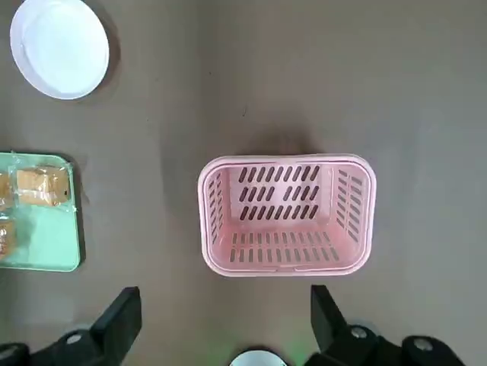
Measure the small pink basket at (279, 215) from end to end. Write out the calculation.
True size ≈ 27.2 cm
Opposite edges: (200, 216), (373, 214)
Size in the image = √((373 − 200)² + (216 − 214)²) = 173 px
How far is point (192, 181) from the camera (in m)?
0.611
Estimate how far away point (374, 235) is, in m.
0.622
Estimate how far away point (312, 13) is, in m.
0.524
